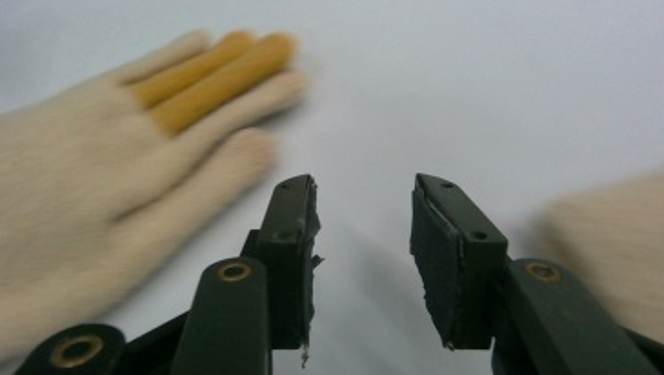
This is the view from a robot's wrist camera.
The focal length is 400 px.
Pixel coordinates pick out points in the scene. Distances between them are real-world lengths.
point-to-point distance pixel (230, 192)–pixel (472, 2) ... 160 mm
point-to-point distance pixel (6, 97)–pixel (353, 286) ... 188 mm
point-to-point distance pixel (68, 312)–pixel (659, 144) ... 213 mm
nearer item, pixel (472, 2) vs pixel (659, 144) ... pixel (659, 144)
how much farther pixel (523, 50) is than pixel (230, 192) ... 34 mm
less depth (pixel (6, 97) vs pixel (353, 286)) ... pixel (353, 286)
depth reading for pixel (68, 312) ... 111 mm
